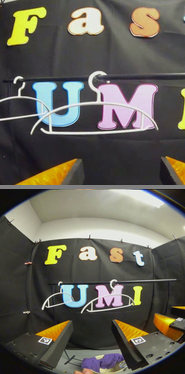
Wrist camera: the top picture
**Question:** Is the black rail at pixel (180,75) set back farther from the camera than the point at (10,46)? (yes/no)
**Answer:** no

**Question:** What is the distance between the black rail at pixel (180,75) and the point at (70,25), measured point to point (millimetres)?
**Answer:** 873 millimetres

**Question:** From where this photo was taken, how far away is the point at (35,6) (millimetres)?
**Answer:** 997 millimetres

